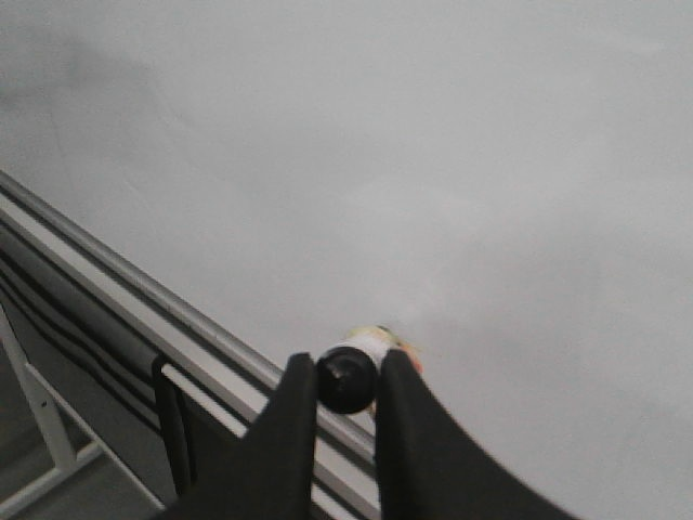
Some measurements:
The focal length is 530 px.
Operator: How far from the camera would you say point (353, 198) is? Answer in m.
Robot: 0.234
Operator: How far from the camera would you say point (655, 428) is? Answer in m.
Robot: 0.189
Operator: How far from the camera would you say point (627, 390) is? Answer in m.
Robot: 0.190
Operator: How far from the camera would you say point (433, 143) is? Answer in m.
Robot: 0.198
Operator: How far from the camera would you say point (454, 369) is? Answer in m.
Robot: 0.237
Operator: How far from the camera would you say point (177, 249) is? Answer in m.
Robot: 0.353
